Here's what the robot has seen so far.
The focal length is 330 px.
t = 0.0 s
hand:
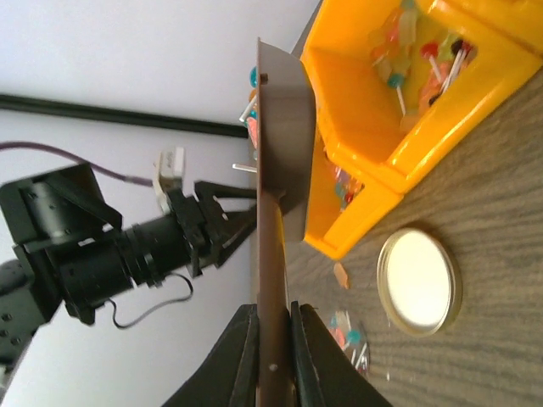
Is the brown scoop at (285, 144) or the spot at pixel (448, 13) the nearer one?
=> The brown scoop at (285, 144), it seems.
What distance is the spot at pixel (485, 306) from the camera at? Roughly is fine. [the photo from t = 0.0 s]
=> Depth: 9 inches.
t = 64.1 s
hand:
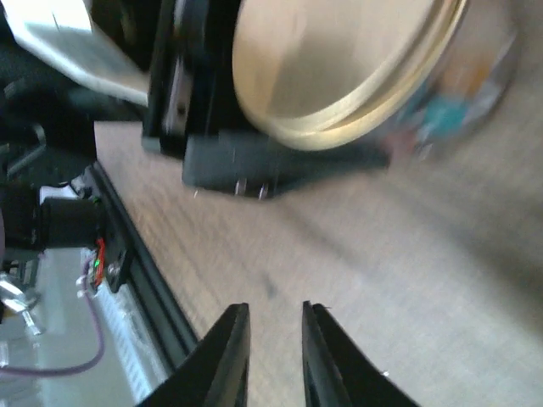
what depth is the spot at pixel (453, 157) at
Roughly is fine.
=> The camera is 5 inches from the spot at pixel (453, 157).
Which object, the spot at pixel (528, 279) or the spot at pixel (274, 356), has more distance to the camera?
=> I think the spot at pixel (274, 356).
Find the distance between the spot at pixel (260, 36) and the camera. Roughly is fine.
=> That's 5 inches.
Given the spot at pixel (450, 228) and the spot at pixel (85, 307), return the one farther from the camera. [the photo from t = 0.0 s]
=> The spot at pixel (85, 307) is further away.
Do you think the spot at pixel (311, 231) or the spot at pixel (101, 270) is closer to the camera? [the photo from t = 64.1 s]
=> It's the spot at pixel (311, 231).
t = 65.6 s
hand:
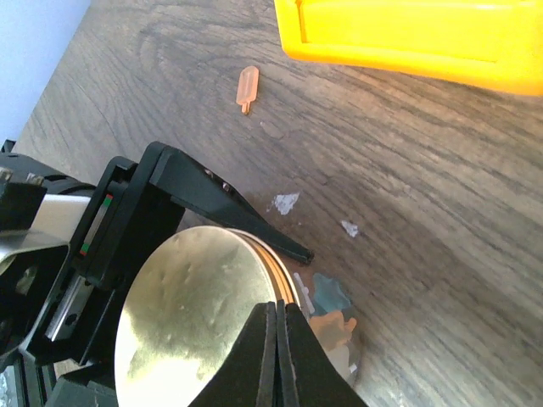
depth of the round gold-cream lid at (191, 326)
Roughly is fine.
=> That's 5 inches.
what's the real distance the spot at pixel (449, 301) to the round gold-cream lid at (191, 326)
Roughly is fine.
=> Best guess: 4 inches.
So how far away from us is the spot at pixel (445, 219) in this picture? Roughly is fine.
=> Maybe 5 inches.
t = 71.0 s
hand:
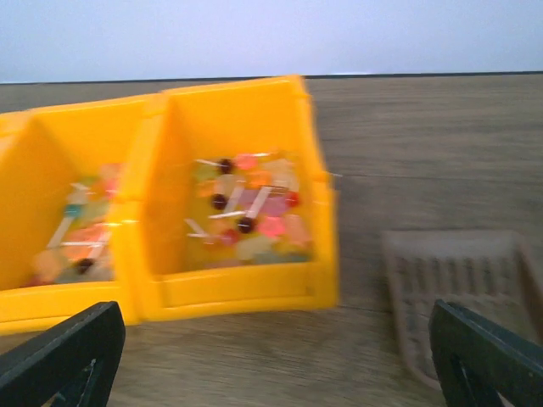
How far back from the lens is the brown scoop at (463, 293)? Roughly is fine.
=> Looks like 9 inches.
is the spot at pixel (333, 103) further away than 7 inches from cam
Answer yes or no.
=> yes
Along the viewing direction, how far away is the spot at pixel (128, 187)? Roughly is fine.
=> 8 inches, roughly.
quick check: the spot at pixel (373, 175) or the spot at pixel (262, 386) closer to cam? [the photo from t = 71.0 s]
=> That would be the spot at pixel (262, 386).
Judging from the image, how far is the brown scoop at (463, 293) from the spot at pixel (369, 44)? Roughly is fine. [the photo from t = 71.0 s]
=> 12 inches
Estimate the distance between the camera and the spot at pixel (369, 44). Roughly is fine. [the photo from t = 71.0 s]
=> Roughly 16 inches from the viewpoint.
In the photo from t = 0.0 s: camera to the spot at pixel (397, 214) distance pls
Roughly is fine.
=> It's about 12 inches away.
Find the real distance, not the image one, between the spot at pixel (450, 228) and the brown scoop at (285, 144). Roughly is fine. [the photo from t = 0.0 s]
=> Roughly 7 inches in a straight line.
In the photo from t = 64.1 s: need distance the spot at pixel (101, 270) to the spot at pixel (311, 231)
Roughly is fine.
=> I'd say 12 inches.
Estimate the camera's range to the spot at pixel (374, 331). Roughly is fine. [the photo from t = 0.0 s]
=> 13 inches from the camera.
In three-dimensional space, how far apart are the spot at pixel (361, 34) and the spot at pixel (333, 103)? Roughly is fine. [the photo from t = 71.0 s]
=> ~4 inches
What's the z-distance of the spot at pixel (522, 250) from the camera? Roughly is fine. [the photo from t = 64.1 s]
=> Maybe 5 inches.
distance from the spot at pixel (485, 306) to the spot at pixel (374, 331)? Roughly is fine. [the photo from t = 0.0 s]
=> The distance is about 5 inches.
